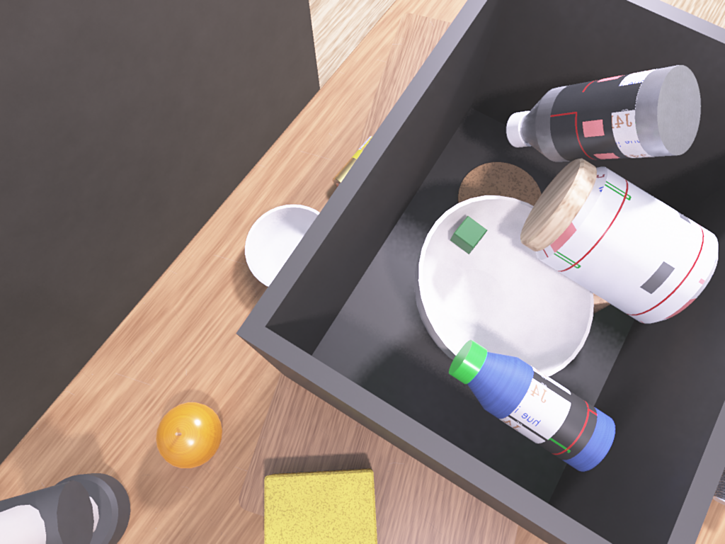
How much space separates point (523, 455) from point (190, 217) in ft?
2.853

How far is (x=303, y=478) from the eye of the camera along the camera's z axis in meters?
0.495

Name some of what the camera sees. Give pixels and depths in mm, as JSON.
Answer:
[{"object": "jar", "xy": [620, 242], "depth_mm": 391}, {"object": "bowl", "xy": [499, 290], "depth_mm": 513}]

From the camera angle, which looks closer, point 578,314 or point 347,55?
point 578,314

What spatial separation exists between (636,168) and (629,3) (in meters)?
0.203

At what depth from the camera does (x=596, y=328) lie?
572 mm

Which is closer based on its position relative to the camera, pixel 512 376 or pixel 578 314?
pixel 512 376

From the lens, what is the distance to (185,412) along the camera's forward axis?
50.2 cm

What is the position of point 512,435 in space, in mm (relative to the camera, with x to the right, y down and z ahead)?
(150, 163, 539)

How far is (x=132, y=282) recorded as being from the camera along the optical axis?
110.5 centimetres

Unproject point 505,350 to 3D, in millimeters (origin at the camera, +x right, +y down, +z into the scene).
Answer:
(129, 71, 487)

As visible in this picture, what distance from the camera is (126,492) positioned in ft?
1.717

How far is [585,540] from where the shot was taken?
31.4 centimetres

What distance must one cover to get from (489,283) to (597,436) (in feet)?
0.582

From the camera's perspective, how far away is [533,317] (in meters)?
0.502

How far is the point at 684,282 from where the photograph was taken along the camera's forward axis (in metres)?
0.391

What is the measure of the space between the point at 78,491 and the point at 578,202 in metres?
0.462

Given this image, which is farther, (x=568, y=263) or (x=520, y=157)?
(x=520, y=157)
